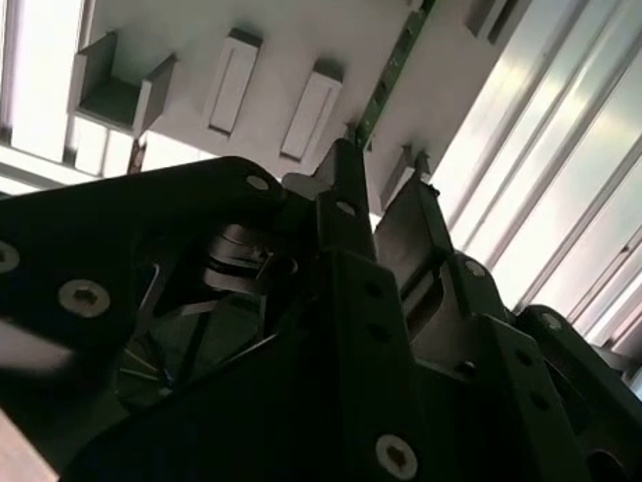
whats closer to the camera the surface at (x=326, y=197) or the plate at pixel (x=273, y=14)
a. the plate at pixel (x=273, y=14)
b. the surface at (x=326, y=197)
=> b
whats closer to the camera the surface at (x=81, y=46) or the surface at (x=628, y=459)
a. the surface at (x=81, y=46)
b. the surface at (x=628, y=459)
=> b
whats closer to the camera the surface at (x=573, y=291) or the ram at pixel (x=397, y=45)
a. the ram at pixel (x=397, y=45)
b. the surface at (x=573, y=291)
=> a
How much distance lies between the surface at (x=325, y=71) and the surface at (x=627, y=70), point to point?
a. 32.0 centimeters
b. 16.7 centimeters
c. 4.6 centimeters
d. 8.7 centimeters
=> b
Report the depth value at the surface at (x=627, y=70).
a. 81.2 centimeters
b. 41.2 centimeters
c. 57.8 centimeters
d. 29.3 centimeters
=> d
What's the range from the camera to the surface at (x=132, y=52)?
a. 30.0 centimeters
b. 298.2 centimeters
c. 138.6 centimeters
d. 64.5 centimeters
=> a
How far does the ram at pixel (x=397, y=45) sit from the surface at (x=628, y=459)?
a. 23.8 centimeters
b. 16.0 centimeters
c. 35.3 centimeters
=> a
Measure how far the surface at (x=573, y=291) and the plate at pixel (x=273, y=14) are from each other.
a. 15.5 centimeters
b. 27.2 centimeters
=> b
